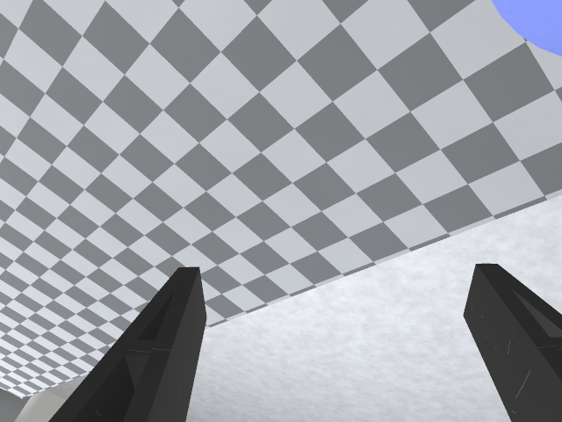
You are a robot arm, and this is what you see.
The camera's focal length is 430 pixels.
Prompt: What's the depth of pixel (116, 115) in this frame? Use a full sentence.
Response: The z-distance from the camera to pixel (116, 115) is 28.0 centimetres.

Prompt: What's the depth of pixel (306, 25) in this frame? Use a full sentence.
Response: The z-distance from the camera to pixel (306, 25) is 21.1 centimetres.

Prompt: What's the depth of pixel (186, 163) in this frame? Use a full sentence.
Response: The z-distance from the camera to pixel (186, 163) is 29.4 centimetres.

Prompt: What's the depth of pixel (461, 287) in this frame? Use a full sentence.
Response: The z-distance from the camera to pixel (461, 287) is 165.8 centimetres.

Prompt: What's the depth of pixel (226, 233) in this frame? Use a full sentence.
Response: The z-distance from the camera to pixel (226, 233) is 33.4 centimetres.

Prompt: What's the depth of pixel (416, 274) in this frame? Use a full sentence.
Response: The z-distance from the camera to pixel (416, 274) is 167.2 centimetres.

